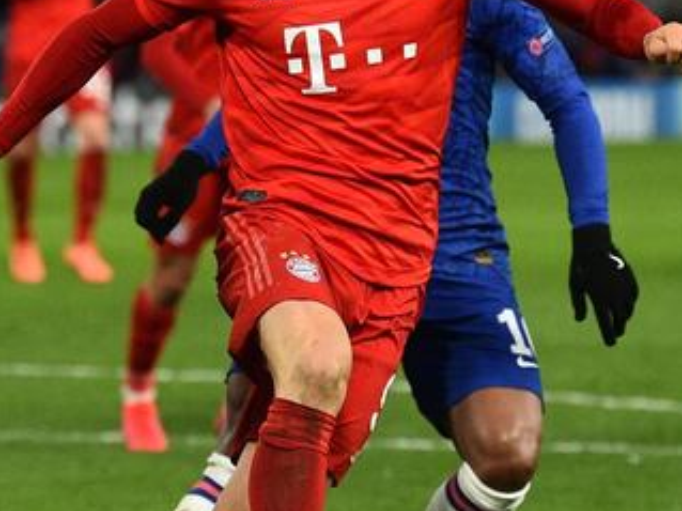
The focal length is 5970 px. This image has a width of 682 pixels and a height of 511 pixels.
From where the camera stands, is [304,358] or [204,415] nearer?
[304,358]

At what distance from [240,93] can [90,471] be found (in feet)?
24.5

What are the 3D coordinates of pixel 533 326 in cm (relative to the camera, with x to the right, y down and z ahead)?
(92, 34, 2848)

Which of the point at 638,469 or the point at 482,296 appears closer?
the point at 482,296

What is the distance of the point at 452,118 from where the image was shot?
12.5m

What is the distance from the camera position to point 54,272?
34.5m

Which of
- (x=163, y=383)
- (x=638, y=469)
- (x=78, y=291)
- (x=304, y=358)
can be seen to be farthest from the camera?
(x=78, y=291)

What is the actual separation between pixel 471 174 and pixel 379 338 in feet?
3.89

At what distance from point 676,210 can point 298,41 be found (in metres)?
32.8

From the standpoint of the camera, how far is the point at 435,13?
38.4ft

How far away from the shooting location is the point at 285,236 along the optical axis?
11.4 meters

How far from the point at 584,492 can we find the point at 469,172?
227 inches

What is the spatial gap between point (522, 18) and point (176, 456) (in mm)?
7743

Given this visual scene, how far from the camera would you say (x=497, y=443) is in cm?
1217

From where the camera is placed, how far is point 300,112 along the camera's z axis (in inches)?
457

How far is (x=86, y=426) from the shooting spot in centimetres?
2142

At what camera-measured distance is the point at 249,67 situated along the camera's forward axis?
11732 mm

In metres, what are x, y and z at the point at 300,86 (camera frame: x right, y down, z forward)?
(-0.08, -0.33, 11.63)

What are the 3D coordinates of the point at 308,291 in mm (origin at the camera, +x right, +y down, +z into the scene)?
(-60, 68, 11219)

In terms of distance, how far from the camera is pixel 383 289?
11.6 metres

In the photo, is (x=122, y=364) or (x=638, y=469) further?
(x=122, y=364)

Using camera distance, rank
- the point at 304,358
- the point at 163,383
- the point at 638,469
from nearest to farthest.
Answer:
1. the point at 304,358
2. the point at 638,469
3. the point at 163,383

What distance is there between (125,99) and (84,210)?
1137 inches
